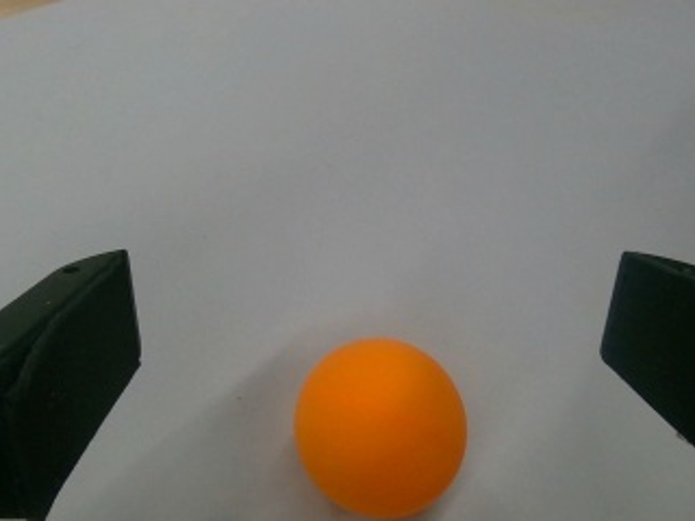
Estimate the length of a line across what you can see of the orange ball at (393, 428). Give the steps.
Physical size ≈ 3.8 cm
Endpoints: (296, 428), (465, 428)
Size in the image = 465 − 296 = 169 px
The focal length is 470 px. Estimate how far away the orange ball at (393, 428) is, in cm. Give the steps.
Depth = focal length × physical size ÷ size in the image = 470 × 3.8 ÷ 169 = 10.6 cm
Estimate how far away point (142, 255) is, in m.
0.16
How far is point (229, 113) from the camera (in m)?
0.21
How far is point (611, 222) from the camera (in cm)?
18.8
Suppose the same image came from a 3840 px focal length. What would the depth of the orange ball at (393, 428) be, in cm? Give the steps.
Depth = focal length × physical size ÷ size in the image = 3840 × 3.8 ÷ 169 = 86.3 cm
